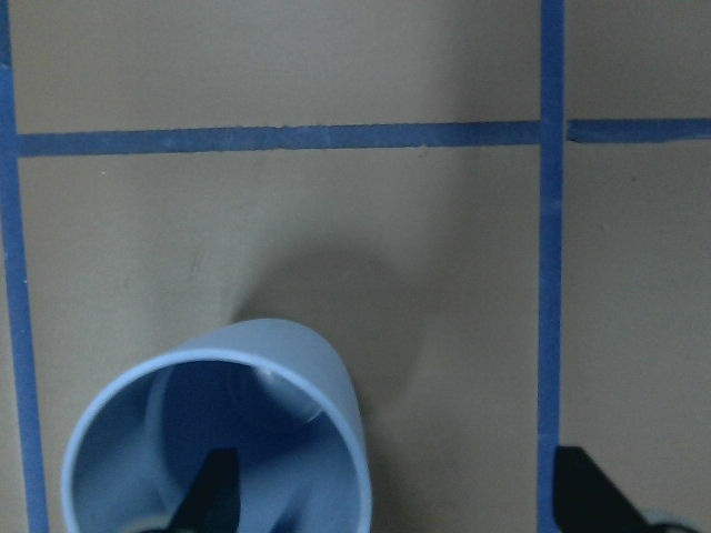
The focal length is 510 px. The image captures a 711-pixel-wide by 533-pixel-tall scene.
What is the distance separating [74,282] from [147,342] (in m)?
0.041

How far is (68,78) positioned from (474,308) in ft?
0.658

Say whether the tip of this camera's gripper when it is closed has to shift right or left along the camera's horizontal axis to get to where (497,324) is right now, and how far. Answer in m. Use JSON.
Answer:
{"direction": "right", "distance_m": 0.048}

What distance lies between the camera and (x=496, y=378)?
228 millimetres

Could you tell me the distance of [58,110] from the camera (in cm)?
22.0

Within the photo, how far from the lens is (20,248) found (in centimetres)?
22.5

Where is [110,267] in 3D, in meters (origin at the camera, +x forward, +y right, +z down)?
(0.225, -0.110, 0.001)

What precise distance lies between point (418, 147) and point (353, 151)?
0.090 feet

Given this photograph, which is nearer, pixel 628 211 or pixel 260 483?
pixel 260 483

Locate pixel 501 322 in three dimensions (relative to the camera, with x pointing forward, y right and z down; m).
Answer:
(0.225, 0.062, 0.025)

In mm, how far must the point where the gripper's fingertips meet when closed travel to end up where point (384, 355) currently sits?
69

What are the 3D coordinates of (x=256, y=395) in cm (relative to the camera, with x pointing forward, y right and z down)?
(22.7, -4.6, 5.8)

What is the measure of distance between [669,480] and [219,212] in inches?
9.22

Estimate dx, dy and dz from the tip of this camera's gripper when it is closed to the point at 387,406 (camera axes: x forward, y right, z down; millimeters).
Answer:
(69, 0, 5)

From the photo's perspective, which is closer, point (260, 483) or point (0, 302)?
point (260, 483)

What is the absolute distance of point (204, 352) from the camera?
14.3cm

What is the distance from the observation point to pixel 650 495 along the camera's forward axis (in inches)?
9.14

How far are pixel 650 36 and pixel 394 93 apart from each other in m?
0.109

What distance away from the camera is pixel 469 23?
0.705 feet

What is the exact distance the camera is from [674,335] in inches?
8.87

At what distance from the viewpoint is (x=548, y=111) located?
217mm

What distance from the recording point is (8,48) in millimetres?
218

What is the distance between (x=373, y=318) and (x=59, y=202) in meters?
0.146

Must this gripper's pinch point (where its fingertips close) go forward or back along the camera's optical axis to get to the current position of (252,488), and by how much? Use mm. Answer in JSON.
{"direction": "forward", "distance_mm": 36}
